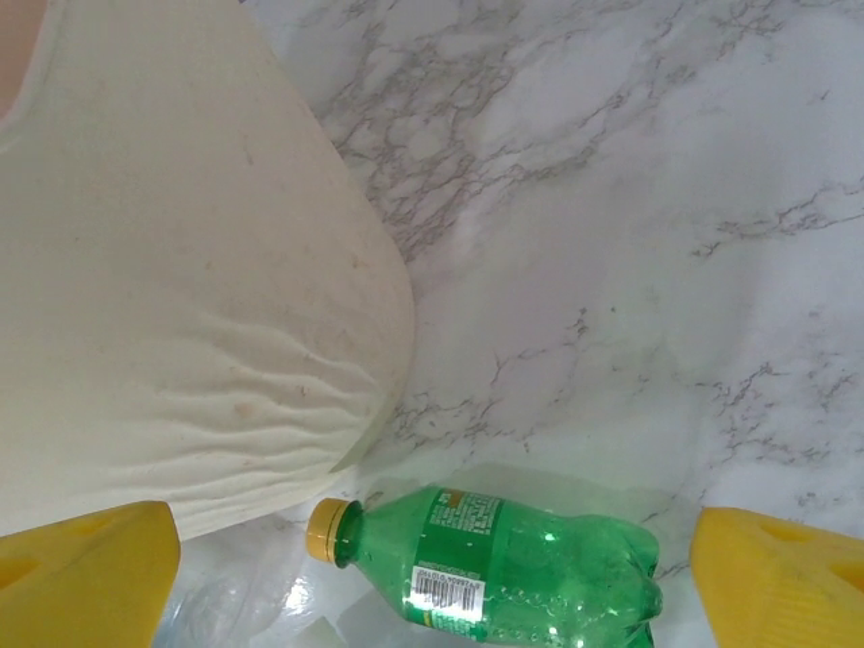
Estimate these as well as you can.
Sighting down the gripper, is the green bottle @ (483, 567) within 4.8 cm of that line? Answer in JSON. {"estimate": false}
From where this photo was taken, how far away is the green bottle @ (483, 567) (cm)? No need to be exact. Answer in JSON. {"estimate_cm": 22}
